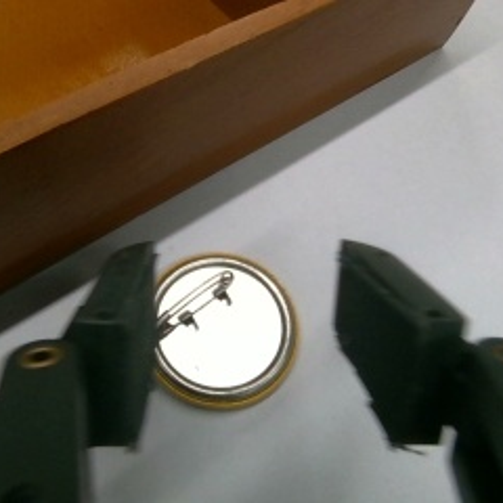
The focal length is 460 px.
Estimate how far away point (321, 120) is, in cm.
16.7
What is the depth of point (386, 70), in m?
0.172
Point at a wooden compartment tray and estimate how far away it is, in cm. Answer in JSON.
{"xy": [36, 91], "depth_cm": 16.1}
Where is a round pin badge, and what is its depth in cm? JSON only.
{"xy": [225, 321], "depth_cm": 12.8}
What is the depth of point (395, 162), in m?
0.160
